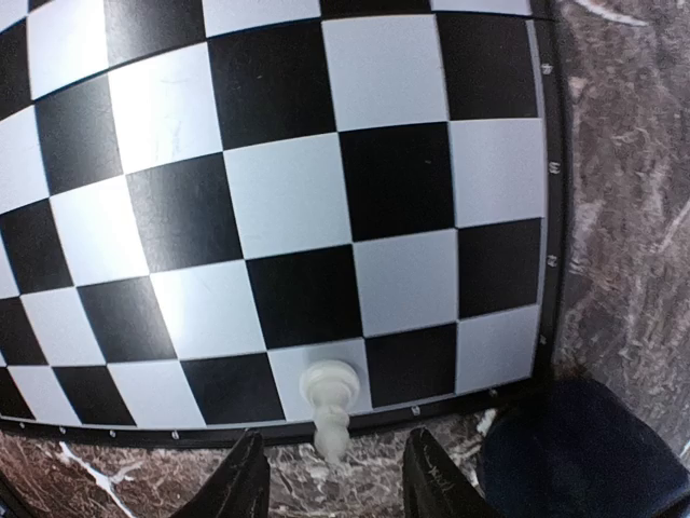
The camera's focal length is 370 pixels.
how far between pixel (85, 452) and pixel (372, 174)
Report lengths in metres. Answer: Roughly 0.205 metres.
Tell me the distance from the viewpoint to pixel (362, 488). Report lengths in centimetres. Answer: Roughly 16.6 centimetres.
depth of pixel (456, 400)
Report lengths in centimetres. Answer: Roughly 12.8 centimetres.
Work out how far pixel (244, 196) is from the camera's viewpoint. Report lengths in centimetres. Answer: Roughly 10.0 centimetres.
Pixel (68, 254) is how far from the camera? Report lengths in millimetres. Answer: Roughly 101 millimetres.
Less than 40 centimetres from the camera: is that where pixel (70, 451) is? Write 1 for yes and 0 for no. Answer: 1
